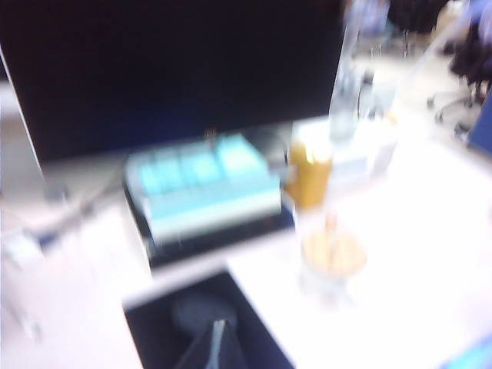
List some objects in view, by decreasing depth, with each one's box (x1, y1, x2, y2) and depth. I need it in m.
- clear plastic bottle: [330, 68, 360, 142], 0.770 m
- yellow mug: [285, 142, 333, 208], 0.692 m
- bright blue object: [138, 135, 280, 219], 0.669 m
- black computer mouse: [171, 291, 238, 337], 0.499 m
- black mouse pad: [125, 272, 294, 369], 0.493 m
- black monitor: [0, 0, 343, 164], 0.471 m

